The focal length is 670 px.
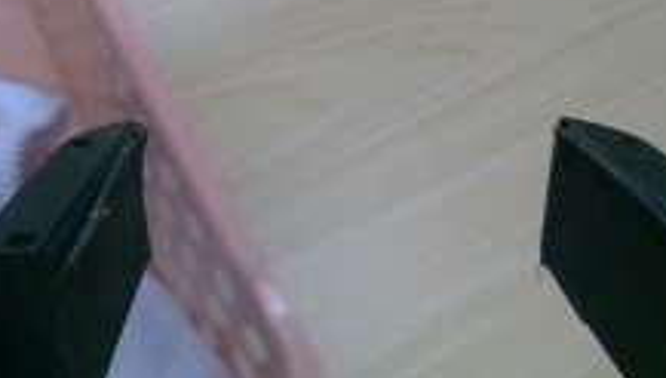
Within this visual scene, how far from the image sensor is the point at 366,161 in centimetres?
26.2

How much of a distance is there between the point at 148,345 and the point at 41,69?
0.12 meters

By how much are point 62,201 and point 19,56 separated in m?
0.20

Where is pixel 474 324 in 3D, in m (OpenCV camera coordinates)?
(0.048, 0.046, 0.238)

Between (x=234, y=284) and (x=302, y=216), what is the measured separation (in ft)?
0.32

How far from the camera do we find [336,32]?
0.29 meters

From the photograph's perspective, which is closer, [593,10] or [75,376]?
[75,376]

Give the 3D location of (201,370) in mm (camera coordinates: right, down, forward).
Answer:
(-36, 49, 184)

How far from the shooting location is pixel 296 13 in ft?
0.96

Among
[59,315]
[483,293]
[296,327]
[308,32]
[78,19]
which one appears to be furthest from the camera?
[308,32]

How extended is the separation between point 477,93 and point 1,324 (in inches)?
9.91

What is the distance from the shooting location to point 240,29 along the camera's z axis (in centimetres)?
28.4

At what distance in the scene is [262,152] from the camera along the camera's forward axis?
254mm

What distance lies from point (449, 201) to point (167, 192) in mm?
127

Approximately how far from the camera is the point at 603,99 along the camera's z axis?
1.007 feet

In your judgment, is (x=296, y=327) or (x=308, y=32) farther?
(x=308, y=32)

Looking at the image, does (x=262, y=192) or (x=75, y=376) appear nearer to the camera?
(x=75, y=376)

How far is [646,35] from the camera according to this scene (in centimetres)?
33.6

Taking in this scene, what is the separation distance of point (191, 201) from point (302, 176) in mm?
102

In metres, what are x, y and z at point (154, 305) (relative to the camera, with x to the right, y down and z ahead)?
(-0.053, 0.034, 0.197)

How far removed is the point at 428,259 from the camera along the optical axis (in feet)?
0.81

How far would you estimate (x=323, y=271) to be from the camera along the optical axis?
0.773 ft

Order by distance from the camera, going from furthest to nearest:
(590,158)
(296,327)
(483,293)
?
(483,293) → (296,327) → (590,158)
